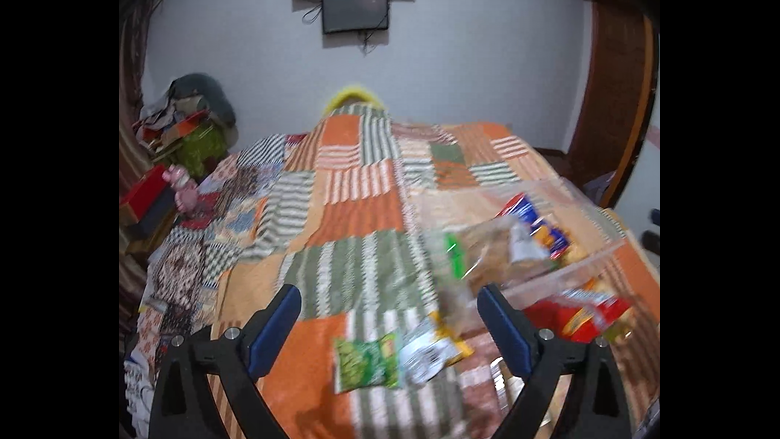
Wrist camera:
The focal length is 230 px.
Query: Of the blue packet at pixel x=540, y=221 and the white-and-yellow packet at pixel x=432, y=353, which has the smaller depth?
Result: white-and-yellow packet
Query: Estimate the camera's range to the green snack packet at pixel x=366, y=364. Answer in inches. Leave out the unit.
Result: 6.9
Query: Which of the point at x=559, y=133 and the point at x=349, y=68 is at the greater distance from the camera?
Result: point at x=559, y=133
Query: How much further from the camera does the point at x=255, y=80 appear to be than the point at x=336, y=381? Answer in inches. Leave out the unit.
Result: 35.7
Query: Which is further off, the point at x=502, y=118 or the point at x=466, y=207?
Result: point at x=502, y=118
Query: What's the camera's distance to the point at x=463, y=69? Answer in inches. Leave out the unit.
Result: 49.8
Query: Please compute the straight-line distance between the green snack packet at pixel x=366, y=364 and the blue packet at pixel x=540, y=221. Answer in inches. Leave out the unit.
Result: 10.0
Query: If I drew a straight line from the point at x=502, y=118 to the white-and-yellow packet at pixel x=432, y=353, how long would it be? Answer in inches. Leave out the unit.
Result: 75.3
